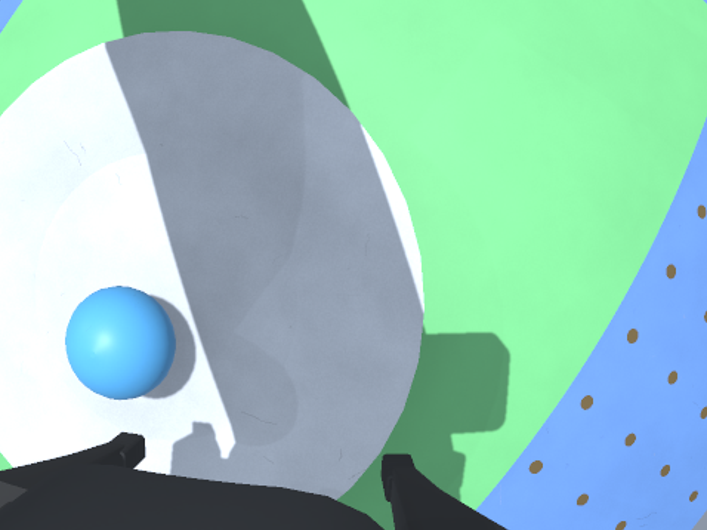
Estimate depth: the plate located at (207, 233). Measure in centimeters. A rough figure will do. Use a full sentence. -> The distance between the lens and the plate located at (207, 233) is 18 centimeters.
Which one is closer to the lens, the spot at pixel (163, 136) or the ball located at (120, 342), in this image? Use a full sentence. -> The nearer to the camera, of the spot at pixel (163, 136) and the ball located at (120, 342), is the ball located at (120, 342).
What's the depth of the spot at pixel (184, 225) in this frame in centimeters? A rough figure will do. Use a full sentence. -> From the viewpoint of this photo, the spot at pixel (184, 225) is 18 centimeters away.
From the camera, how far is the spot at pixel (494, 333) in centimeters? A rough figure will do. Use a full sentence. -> The camera sees the spot at pixel (494, 333) at a depth of 18 centimeters.
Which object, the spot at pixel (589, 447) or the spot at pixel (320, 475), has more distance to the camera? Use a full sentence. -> Checking the spot at pixel (589, 447) against the spot at pixel (320, 475), the farther from the camera turns out to be the spot at pixel (589, 447).
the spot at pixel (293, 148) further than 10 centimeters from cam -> Yes.
